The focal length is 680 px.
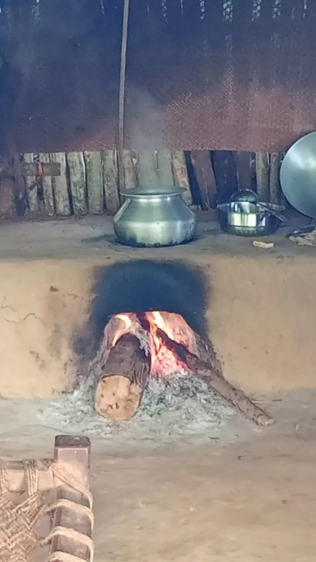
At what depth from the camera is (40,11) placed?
3471 millimetres

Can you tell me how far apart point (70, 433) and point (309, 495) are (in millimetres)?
967

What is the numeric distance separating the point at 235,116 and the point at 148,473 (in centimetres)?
190

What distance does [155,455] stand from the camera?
2518 millimetres

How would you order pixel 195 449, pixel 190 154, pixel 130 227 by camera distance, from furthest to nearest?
pixel 190 154 > pixel 130 227 > pixel 195 449

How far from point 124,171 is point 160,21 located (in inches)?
31.7

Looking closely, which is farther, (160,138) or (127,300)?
(160,138)

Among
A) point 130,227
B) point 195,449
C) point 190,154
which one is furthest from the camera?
point 190,154

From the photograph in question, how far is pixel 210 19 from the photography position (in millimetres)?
3402

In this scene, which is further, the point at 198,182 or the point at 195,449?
the point at 198,182

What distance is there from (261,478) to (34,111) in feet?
7.17

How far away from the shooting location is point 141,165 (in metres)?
3.82

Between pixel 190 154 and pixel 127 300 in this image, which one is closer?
pixel 127 300

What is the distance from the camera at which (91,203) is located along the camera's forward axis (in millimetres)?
3920

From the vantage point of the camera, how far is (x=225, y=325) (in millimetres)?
2967

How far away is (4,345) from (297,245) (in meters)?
1.38

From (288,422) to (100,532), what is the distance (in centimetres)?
101

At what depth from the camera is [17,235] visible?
3.45 m

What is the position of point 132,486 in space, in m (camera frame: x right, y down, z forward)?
(-0.09, 0.70, 2.31)

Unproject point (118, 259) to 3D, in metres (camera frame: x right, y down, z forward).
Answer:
(-0.17, -0.09, 2.90)

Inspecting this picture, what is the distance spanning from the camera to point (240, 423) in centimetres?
277

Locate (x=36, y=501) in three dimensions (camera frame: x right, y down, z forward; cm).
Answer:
(-30, 54, 169)

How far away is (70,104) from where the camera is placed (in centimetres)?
352
